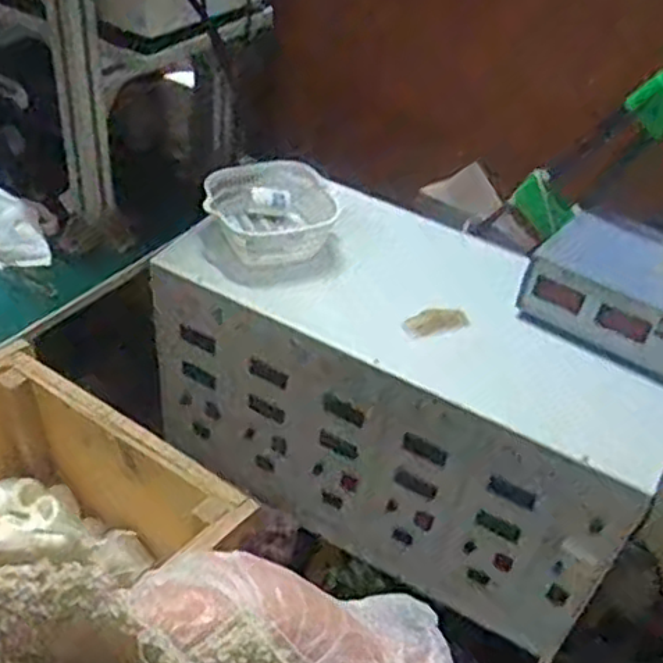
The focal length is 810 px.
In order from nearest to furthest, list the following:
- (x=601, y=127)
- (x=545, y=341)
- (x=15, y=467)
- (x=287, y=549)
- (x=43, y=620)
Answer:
(x=43, y=620) → (x=15, y=467) → (x=545, y=341) → (x=601, y=127) → (x=287, y=549)

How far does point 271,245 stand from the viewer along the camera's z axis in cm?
117.1

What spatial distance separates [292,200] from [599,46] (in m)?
0.447

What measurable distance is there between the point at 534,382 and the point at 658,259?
0.897ft

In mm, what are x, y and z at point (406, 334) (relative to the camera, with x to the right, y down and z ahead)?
(98, 6, 1082)

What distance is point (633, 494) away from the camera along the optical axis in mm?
928

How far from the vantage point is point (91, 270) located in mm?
1206

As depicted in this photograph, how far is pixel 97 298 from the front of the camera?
1210mm

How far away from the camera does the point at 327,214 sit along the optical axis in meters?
1.207

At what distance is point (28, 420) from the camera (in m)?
0.777

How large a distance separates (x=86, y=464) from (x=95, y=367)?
0.485m

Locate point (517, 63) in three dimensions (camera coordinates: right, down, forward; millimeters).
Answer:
(253, -360, 1177)

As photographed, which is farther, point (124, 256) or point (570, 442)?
point (124, 256)

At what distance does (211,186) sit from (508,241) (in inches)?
18.69

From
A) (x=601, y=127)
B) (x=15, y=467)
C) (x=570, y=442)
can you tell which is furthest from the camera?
(x=601, y=127)

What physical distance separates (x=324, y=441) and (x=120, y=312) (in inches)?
14.38

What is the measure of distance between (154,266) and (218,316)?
113 millimetres

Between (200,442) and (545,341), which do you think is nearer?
(545,341)

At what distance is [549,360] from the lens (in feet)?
3.449

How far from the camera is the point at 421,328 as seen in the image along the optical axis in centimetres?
108.6

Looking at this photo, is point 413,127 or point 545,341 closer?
point 545,341

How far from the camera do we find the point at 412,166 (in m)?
1.382

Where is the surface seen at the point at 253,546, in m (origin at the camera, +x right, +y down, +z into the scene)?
(-0.127, 0.351, 1.288)
